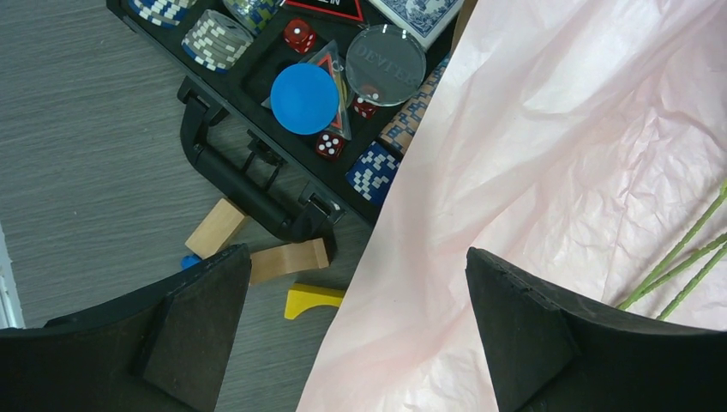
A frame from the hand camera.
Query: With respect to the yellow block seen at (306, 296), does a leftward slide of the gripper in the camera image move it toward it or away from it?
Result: toward it
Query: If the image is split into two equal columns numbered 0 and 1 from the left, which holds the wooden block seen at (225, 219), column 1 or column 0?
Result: column 0
